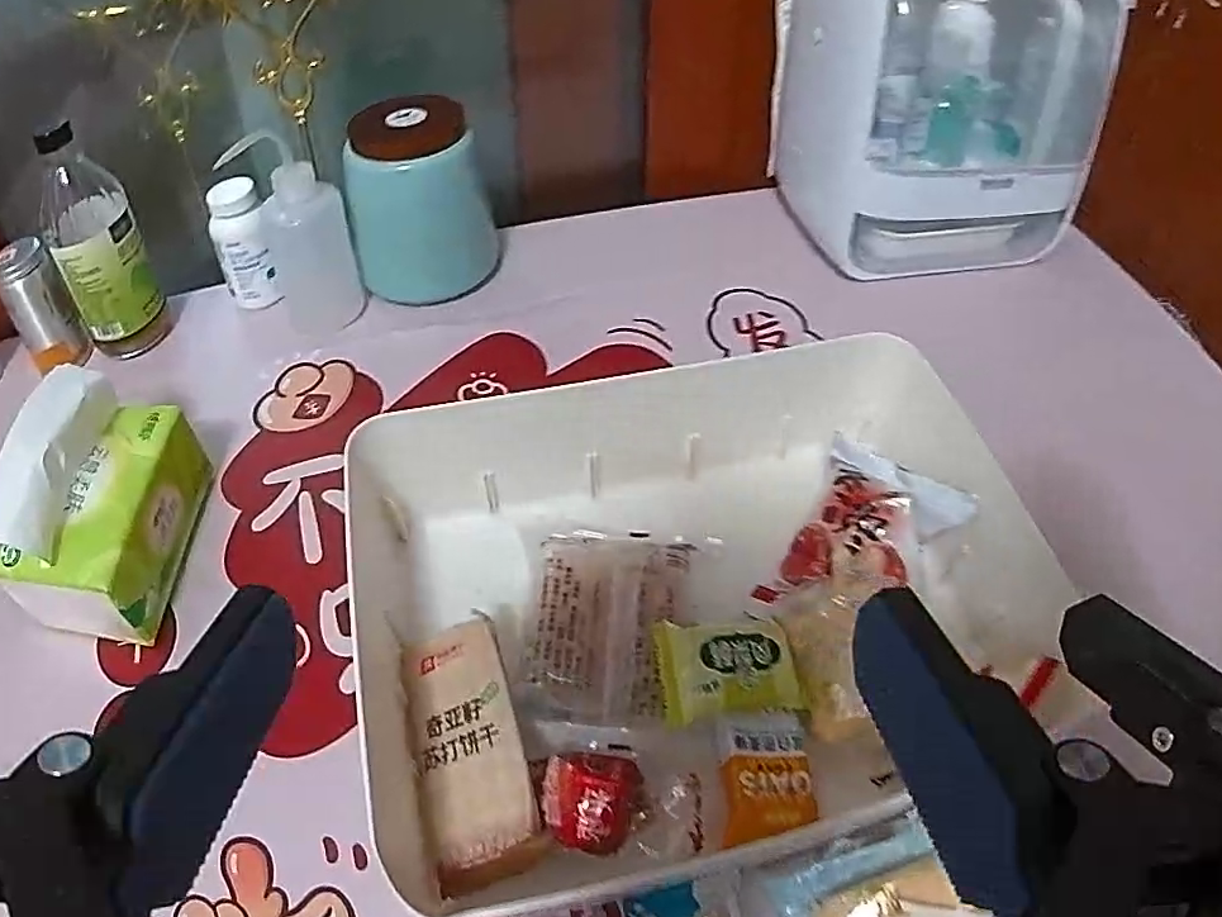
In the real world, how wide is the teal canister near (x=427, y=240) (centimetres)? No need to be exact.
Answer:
10
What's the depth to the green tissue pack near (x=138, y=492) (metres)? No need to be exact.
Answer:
0.38
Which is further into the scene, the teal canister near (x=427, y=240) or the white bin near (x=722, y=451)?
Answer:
teal canister
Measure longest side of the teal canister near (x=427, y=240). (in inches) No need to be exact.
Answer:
6
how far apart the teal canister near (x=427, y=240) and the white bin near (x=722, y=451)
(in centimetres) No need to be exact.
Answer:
26
